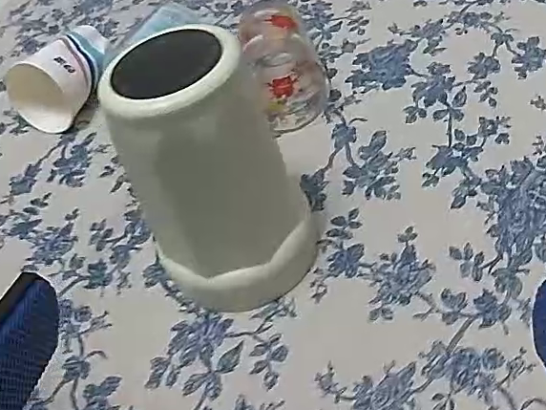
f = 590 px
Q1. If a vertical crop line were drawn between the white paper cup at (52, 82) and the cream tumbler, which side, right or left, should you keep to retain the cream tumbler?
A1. right

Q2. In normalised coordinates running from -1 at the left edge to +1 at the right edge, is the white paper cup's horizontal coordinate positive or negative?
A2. negative

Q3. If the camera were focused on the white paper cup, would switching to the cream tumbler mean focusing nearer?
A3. yes

